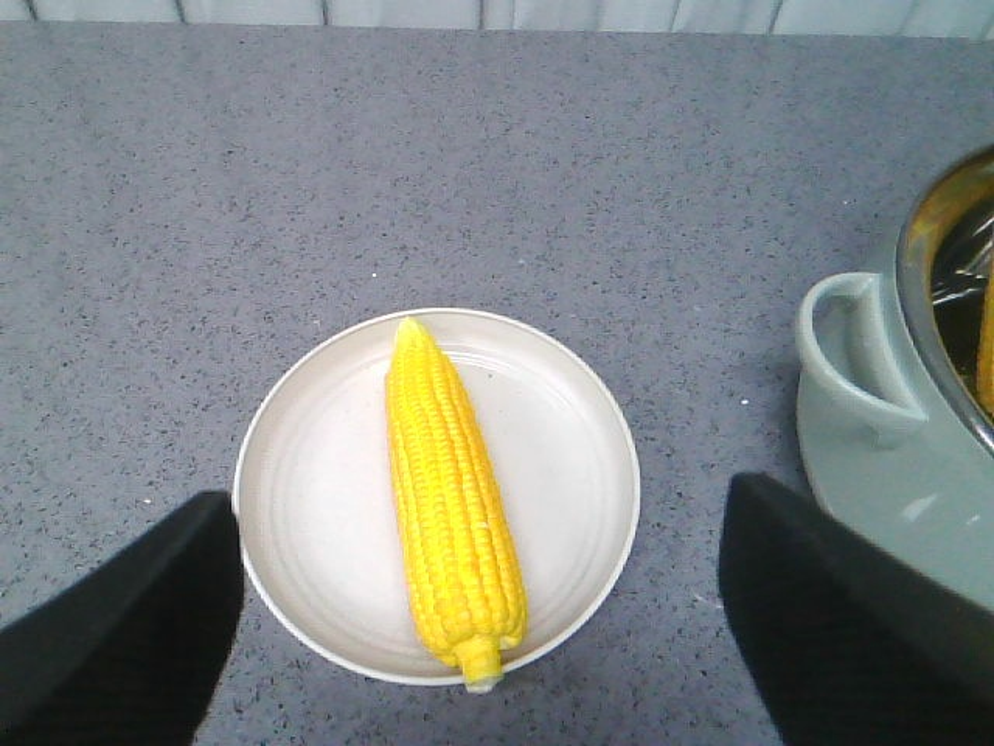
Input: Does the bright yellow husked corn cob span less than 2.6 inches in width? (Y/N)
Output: Y
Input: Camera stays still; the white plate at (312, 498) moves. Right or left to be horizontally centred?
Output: right
